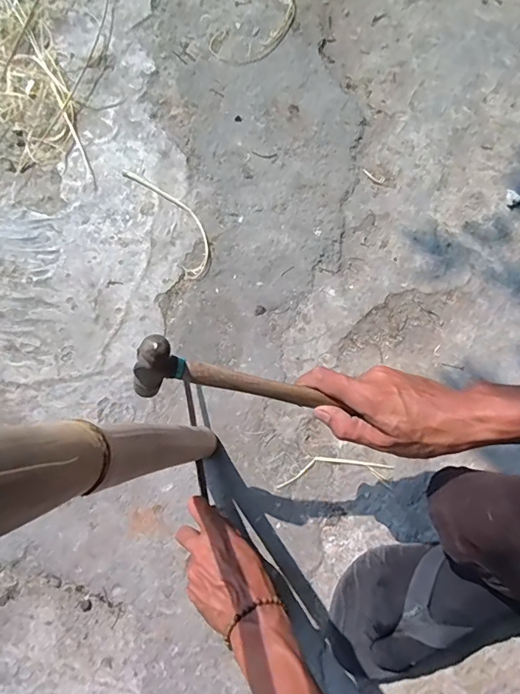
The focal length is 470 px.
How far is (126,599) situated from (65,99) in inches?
27.08

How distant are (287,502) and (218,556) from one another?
12.6cm

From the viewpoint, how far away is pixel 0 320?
62.7 cm

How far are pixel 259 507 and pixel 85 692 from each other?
0.923ft

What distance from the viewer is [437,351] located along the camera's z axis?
0.626m

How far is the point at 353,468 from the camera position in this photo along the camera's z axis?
584 millimetres

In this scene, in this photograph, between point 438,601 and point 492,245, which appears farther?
point 492,245

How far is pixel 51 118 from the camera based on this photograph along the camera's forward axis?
690 mm

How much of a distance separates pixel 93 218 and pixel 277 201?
0.257m

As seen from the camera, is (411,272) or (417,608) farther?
(411,272)

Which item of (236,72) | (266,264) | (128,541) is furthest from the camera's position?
(236,72)

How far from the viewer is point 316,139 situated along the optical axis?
67.6cm

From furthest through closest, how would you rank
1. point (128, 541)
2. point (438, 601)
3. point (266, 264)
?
point (266, 264) → point (128, 541) → point (438, 601)

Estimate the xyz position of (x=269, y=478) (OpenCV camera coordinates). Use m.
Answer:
(0.011, 0.163, 0.580)

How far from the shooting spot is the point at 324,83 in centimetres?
70.5

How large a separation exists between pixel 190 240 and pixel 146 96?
0.243 m

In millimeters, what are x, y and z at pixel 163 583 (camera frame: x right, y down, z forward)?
(-114, 278, 549)

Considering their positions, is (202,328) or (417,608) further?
(202,328)

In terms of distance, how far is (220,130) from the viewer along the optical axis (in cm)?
68.2

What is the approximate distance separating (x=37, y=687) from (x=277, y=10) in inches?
38.05

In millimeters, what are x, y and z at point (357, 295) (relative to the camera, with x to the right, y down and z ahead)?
(132, -69, 631)

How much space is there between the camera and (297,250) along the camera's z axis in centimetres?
64.0

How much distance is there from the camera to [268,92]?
27.42 inches
